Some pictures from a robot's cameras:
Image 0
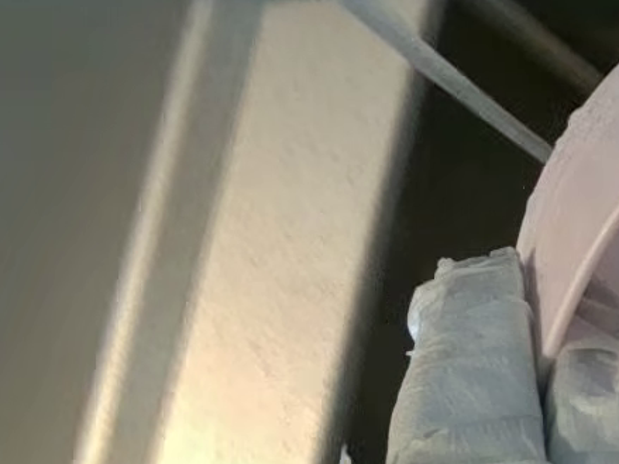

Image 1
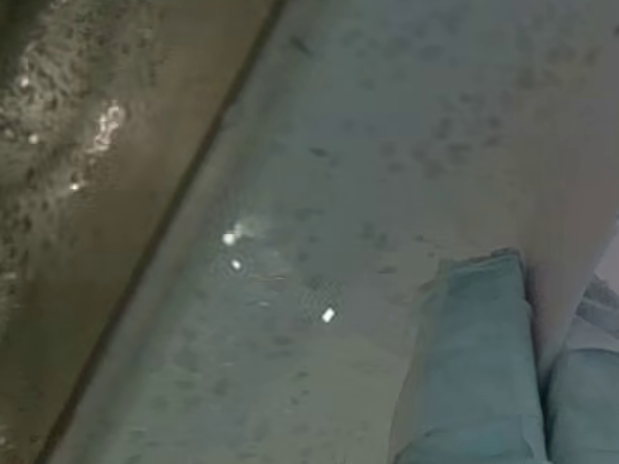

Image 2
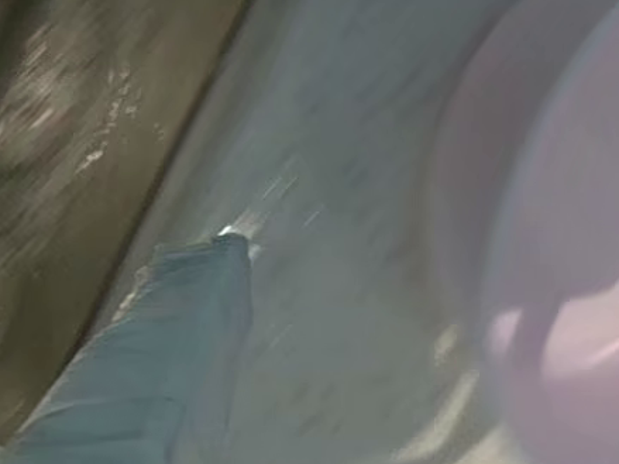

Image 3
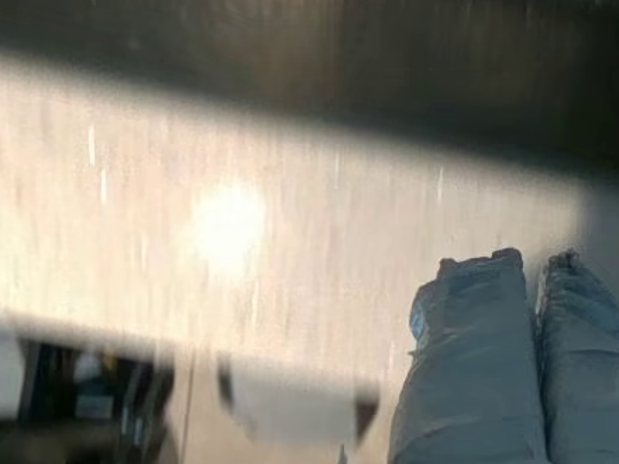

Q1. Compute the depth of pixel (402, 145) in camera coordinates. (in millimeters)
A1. 313 millimeters

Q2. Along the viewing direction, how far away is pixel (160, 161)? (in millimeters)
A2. 315 millimeters

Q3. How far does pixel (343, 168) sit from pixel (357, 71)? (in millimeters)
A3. 53 millimeters

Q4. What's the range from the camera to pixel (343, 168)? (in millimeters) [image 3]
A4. 312 millimeters

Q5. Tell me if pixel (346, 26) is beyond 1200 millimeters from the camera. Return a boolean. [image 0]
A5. false

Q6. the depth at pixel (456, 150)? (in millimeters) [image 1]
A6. 166 millimeters

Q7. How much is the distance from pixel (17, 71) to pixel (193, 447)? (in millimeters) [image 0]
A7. 242 millimeters

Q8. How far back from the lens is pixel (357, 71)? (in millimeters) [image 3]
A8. 347 millimeters

